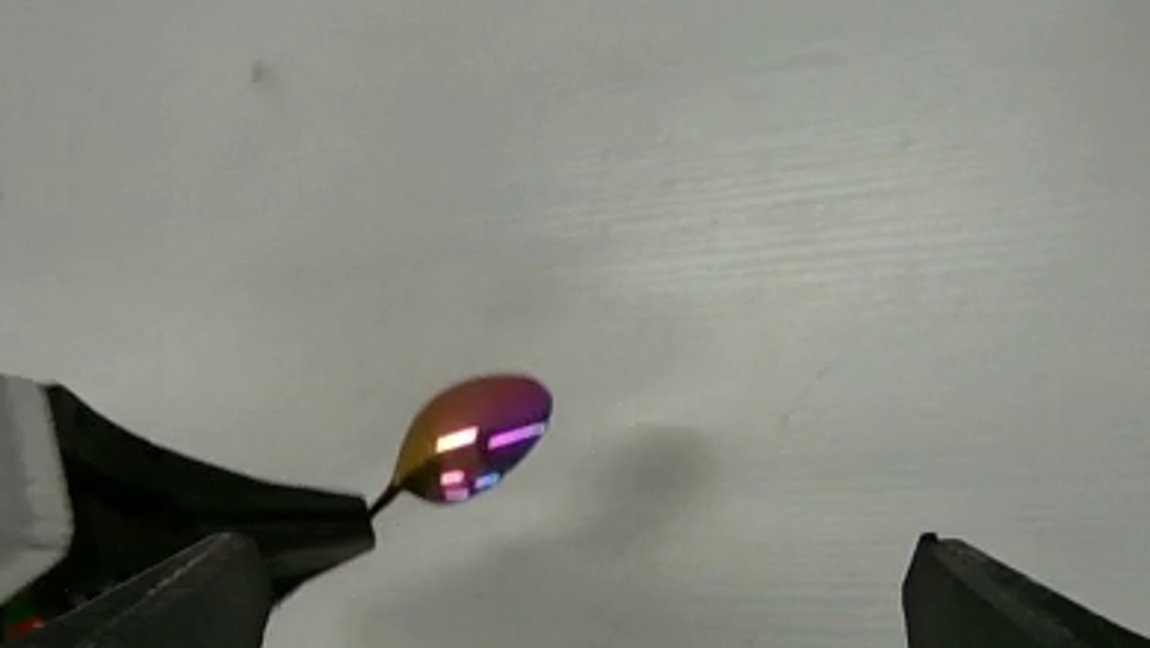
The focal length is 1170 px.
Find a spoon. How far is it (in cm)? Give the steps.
Position in the image: (474, 439)
Opposite edges: (420, 410), (495, 485)
Apparent span = sqrt((495 - 420)**2 + (485 - 410)**2) = 106 px
True span ~ 3.2 cm
Distance from the camera = focal length * true span / apparent span = 1170 * 3.2 / 106 = 35.3 cm
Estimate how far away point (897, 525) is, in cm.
33.7
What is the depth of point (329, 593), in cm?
45.6
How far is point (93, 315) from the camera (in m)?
0.540
